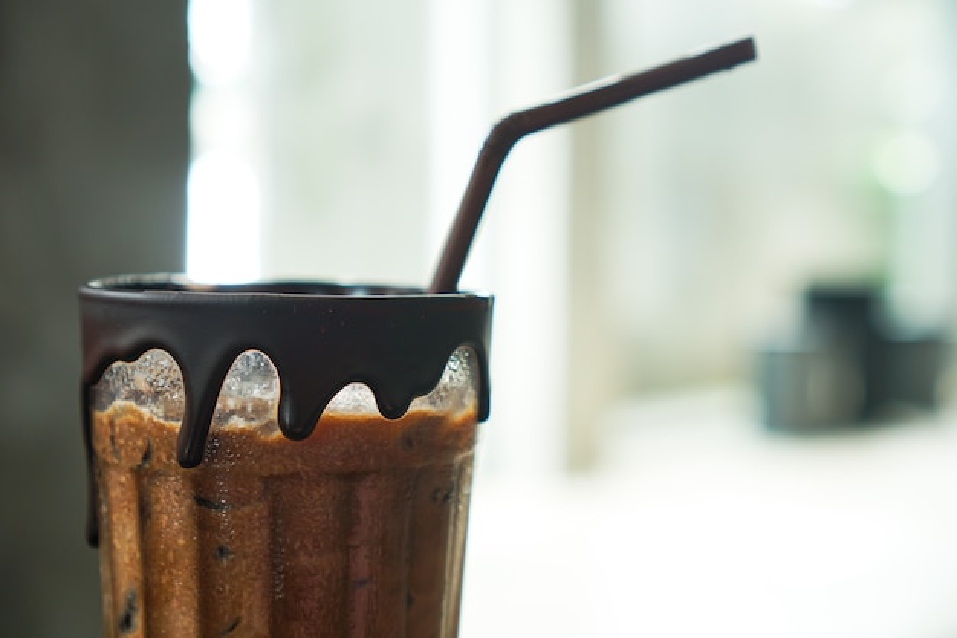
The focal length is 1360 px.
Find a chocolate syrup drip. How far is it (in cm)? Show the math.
Location: (288, 337)
Opposite edges: (83, 343), (486, 343)
Size in the image = 486 - 83 = 403 px
Actual size ≈ 8.0 cm
Distance = focal length × actual size / size in the image = 1360 × 8.0 / 403 = 27.0 cm
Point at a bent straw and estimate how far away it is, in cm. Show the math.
Location: (563, 115)
Opposite edges: (428, 289), (749, 39)
Size in the image = √((749 - 428)² + (289 - 39)²) = 407 px
Actual size ≈ 9.1 cm
Distance = focal length × actual size / size in the image = 1360 × 9.1 / 407 = 30.4 cm
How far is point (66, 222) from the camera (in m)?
0.376
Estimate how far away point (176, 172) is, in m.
0.399
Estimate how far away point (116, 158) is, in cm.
38.5
